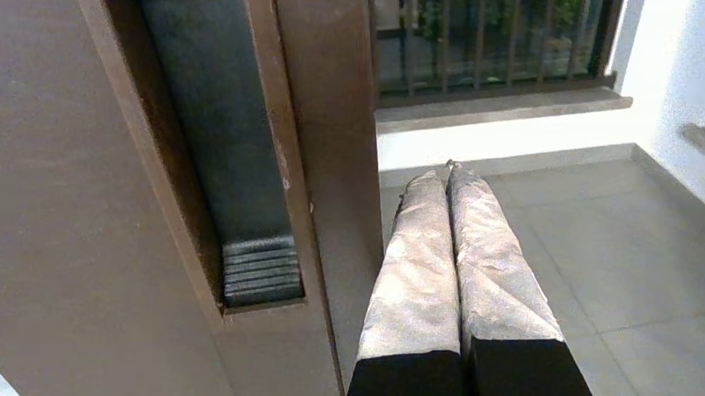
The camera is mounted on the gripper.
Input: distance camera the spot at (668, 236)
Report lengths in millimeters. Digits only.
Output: 1412
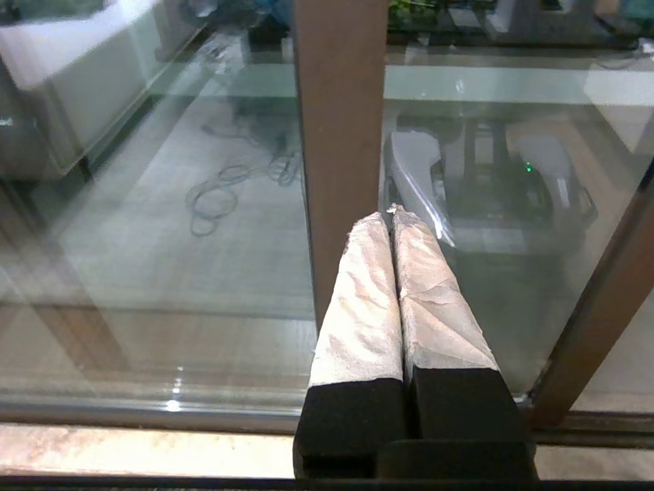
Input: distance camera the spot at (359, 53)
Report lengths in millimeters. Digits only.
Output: 349
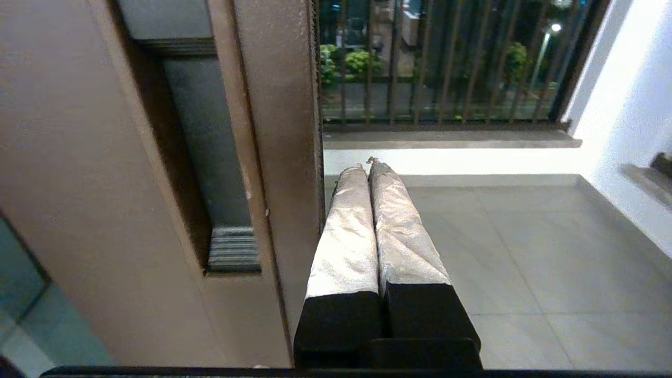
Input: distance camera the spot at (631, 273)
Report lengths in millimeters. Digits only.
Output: 1289
